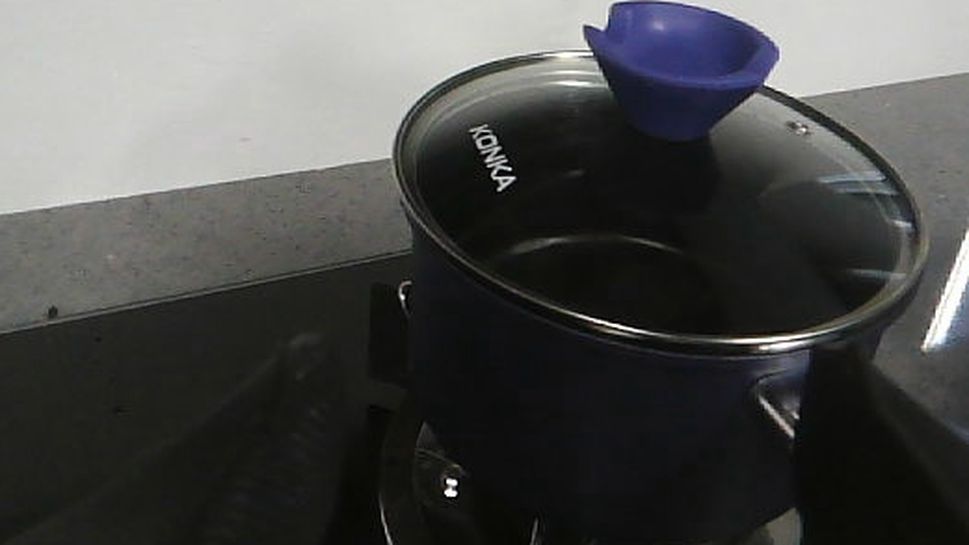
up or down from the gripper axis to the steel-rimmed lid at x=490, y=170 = down
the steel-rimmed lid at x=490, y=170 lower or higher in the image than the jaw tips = higher
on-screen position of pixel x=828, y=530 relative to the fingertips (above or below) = below
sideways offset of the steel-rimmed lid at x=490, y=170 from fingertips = left: 2.5 cm
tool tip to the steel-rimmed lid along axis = 16.4 cm
